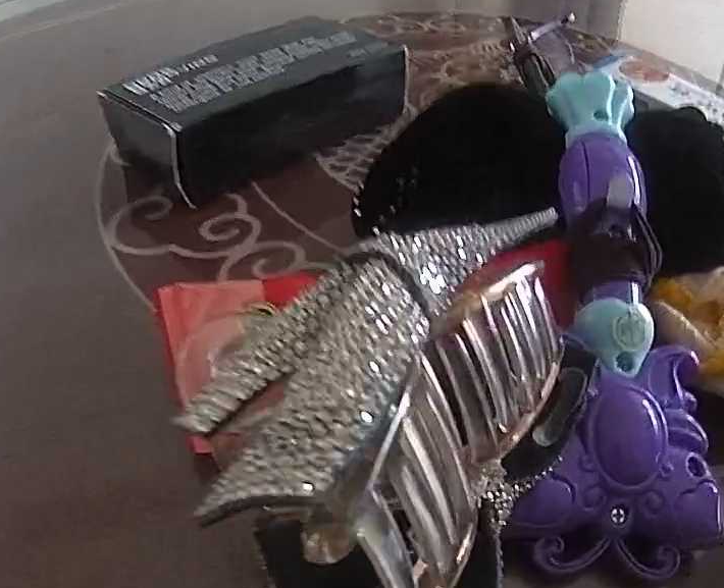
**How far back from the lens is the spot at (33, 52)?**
403 mm.

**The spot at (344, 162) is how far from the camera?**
253 mm.

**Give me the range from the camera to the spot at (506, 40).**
Its depth is about 383 mm.

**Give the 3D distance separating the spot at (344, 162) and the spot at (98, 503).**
~164 mm

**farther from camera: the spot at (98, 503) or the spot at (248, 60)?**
I'd go with the spot at (248, 60).

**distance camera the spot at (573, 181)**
Maybe 156 mm.

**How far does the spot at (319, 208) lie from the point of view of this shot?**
Maybe 232 mm.

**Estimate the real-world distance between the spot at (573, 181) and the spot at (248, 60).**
143 mm or so.

